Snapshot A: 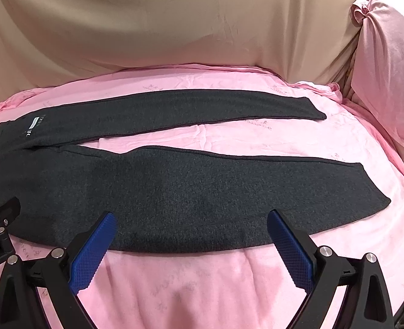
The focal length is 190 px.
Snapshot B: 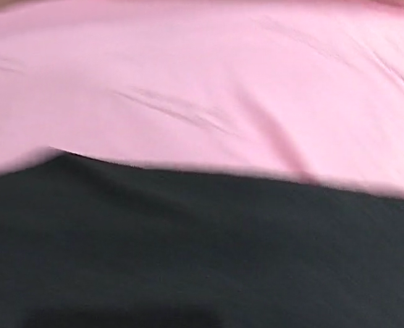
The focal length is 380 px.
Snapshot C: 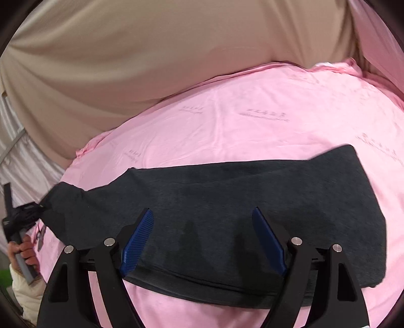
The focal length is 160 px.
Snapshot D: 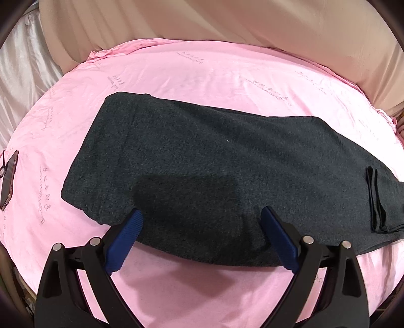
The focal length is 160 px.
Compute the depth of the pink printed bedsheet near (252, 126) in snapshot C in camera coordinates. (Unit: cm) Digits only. 26.6
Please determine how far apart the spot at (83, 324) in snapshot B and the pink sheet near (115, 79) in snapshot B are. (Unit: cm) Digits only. 22.8
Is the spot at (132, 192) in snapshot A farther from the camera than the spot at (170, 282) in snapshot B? yep
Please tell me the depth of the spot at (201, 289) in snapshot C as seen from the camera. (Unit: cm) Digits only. 11.7
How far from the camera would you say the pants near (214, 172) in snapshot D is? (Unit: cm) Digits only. 14.4
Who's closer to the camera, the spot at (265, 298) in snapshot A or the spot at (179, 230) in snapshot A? spot at (265, 298) in snapshot A
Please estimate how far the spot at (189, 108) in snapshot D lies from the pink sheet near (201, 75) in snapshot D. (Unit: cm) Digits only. 14.9
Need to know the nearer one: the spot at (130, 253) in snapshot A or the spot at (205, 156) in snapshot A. spot at (130, 253) in snapshot A
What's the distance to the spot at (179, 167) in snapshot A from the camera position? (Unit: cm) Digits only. 23.5
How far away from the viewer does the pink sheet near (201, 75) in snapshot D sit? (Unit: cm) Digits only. 27.5
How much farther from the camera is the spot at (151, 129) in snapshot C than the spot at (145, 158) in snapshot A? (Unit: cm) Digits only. 21.9
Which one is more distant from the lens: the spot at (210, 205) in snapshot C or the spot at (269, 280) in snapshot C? spot at (210, 205) in snapshot C
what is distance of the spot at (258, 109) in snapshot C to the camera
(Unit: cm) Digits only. 29.3
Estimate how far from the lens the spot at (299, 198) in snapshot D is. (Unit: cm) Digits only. 13.1
